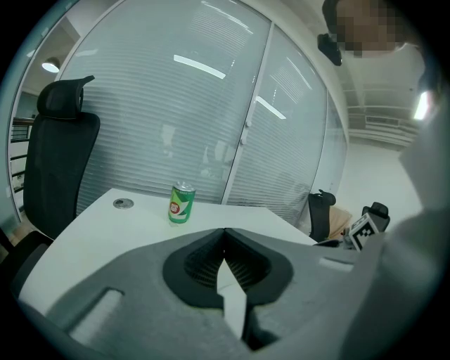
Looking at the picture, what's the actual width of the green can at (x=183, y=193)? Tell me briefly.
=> Around 2.3 inches, I'd say.
